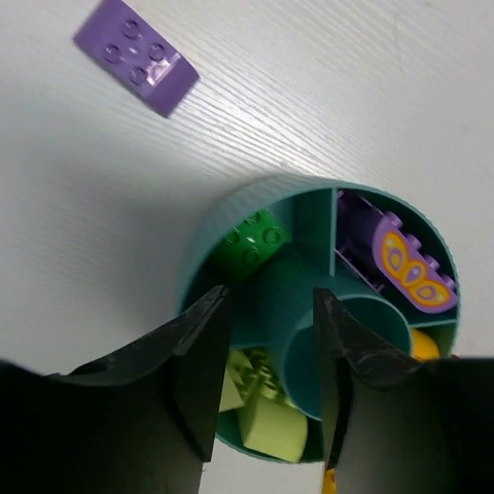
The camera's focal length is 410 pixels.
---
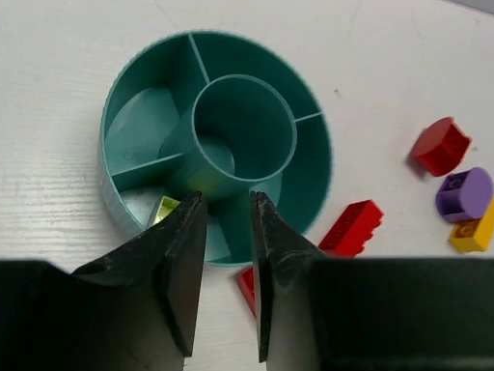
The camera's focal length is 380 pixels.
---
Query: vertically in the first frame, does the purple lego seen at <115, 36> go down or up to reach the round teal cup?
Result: down
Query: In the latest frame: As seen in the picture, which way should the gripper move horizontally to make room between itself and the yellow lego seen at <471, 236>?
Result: left
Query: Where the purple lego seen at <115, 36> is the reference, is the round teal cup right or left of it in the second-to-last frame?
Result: right
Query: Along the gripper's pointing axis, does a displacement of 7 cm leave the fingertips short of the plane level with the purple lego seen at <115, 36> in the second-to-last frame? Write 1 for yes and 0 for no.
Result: 1
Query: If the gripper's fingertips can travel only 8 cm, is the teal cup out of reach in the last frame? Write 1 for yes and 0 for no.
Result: 1
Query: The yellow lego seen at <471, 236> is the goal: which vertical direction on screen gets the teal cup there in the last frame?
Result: down
